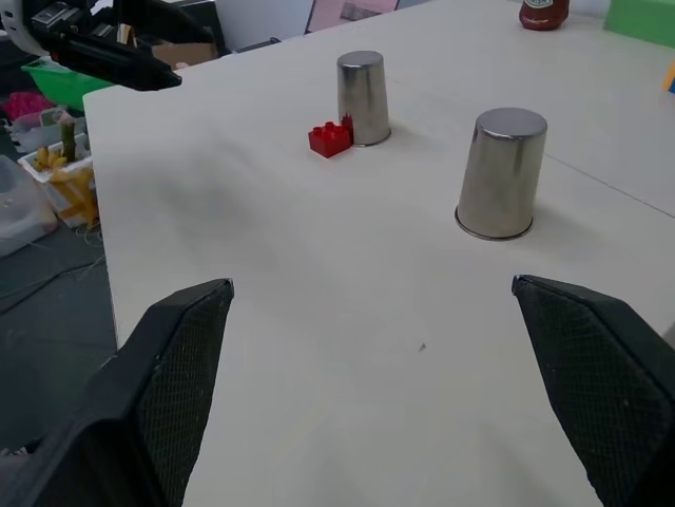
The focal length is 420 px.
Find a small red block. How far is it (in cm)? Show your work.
Pixel: (329, 139)
Opposite edges: (310, 148), (347, 130)
Apparent span = sqrt((347 - 310)^2 + (148 - 130)^2) = 41 px
Actual span: about 4.1 cm
Depth = focal length * actual span / apparent span = 420 * 4.1 / 41 = 42.0 cm
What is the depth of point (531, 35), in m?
0.632
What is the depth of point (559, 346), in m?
0.084
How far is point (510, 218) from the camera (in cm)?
29.2
